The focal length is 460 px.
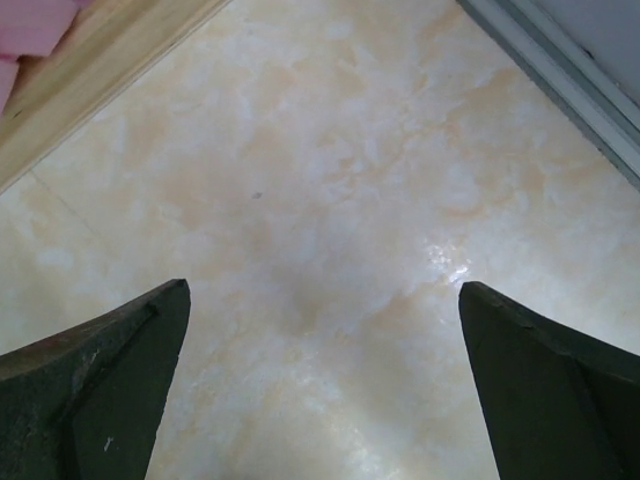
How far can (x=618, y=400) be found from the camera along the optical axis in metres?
0.07

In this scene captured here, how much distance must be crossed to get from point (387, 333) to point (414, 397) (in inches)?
1.50

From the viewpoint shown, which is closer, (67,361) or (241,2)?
(67,361)

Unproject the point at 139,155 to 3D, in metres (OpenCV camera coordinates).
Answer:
(-0.114, -0.053, 0.288)

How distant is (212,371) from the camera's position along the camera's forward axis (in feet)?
0.88

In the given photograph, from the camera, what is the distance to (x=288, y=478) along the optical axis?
10.14 inches

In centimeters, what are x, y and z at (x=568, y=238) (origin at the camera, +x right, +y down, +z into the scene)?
(14.0, -0.1, 24.9)

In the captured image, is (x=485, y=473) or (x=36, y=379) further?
(x=485, y=473)

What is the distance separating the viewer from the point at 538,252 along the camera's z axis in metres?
0.25

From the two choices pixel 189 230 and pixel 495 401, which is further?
pixel 189 230

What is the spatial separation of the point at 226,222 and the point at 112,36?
0.12 m

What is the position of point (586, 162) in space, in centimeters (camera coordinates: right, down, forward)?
(15.3, -4.4, 25.2)

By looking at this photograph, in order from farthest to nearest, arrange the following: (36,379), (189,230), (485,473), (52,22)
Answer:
(189,230) > (485,473) > (52,22) > (36,379)

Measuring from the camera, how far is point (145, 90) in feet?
0.96

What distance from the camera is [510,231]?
25.4 cm

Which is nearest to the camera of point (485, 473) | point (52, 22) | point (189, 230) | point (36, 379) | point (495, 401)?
point (36, 379)

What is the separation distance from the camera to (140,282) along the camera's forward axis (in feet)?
0.92

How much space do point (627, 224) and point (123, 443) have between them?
265mm

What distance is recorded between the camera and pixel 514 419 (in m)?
0.11

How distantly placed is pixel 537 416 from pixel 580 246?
7.32 inches

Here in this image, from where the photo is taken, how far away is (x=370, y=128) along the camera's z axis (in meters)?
0.27

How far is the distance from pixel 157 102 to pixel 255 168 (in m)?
0.08

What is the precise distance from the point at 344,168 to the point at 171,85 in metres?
0.12
